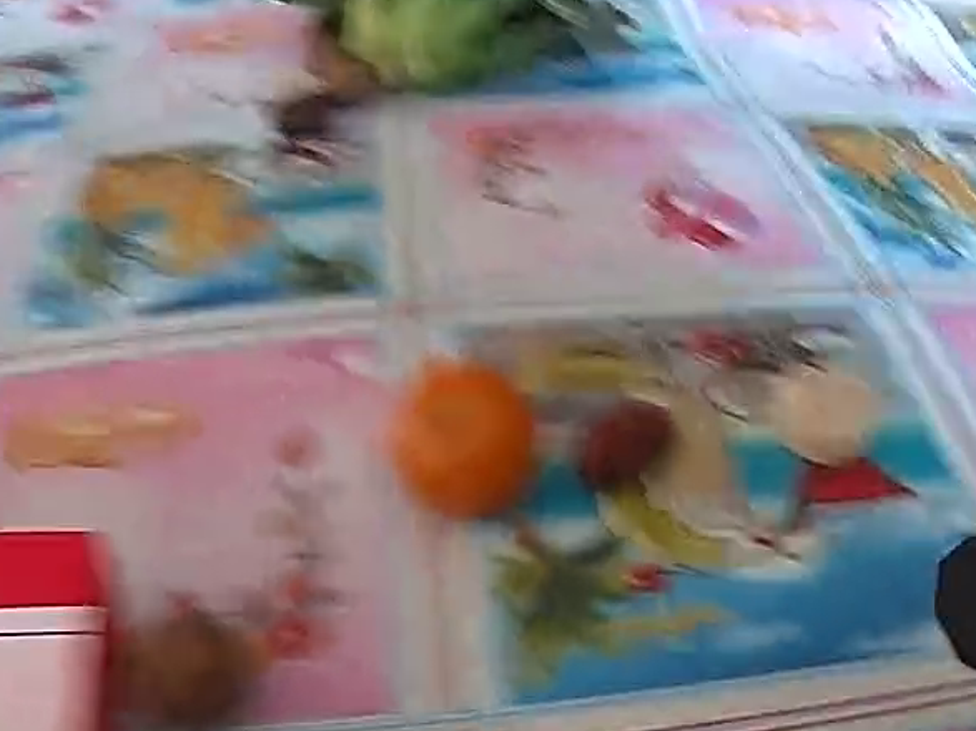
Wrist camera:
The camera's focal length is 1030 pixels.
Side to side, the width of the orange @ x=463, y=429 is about 31 mm.
